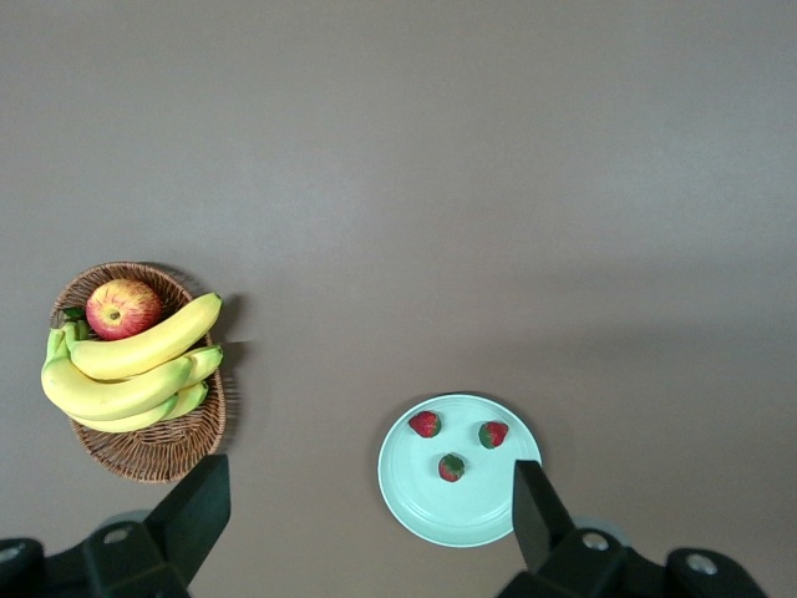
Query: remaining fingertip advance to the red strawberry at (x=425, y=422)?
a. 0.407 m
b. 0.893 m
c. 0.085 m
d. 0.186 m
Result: a
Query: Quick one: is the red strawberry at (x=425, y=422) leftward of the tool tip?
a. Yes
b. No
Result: b
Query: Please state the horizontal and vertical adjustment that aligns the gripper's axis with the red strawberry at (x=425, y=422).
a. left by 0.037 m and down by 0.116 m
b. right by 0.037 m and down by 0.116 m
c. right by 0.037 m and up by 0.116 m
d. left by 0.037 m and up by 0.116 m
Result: b
